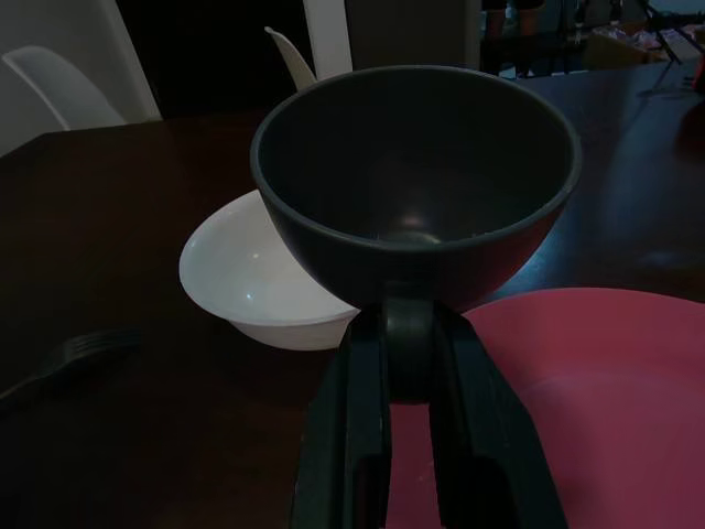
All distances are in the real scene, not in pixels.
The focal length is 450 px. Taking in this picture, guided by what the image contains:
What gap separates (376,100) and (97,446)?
0.662ft

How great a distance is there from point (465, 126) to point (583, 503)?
0.466 ft

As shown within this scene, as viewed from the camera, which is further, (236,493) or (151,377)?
(151,377)

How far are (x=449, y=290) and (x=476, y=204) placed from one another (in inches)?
2.52

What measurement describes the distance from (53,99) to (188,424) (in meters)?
0.985

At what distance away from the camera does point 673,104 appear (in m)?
0.443

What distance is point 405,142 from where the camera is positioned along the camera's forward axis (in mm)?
157

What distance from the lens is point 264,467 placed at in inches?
7.57

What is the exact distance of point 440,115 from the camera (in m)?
0.150

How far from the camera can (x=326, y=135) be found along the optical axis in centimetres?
14.8

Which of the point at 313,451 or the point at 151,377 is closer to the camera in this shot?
the point at 313,451

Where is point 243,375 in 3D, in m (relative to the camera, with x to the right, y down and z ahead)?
(-0.056, 0.059, 0.234)

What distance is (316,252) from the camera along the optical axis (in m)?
0.100

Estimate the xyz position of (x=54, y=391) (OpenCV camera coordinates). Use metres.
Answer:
(-0.162, 0.071, 0.246)

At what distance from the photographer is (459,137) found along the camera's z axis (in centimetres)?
15.0

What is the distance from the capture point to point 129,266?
1.130 feet

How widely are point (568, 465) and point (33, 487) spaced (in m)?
0.230

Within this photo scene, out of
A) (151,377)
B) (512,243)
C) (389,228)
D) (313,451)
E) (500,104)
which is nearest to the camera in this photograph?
(313,451)

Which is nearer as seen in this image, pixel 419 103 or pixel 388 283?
pixel 388 283

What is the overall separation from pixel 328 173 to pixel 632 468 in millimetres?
159

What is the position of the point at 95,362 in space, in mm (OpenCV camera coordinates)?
(-146, 58, 258)

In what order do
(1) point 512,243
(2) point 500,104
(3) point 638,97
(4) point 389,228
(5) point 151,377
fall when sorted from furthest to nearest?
(3) point 638,97 > (5) point 151,377 > (4) point 389,228 > (2) point 500,104 > (1) point 512,243

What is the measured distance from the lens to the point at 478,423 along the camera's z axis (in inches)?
2.68
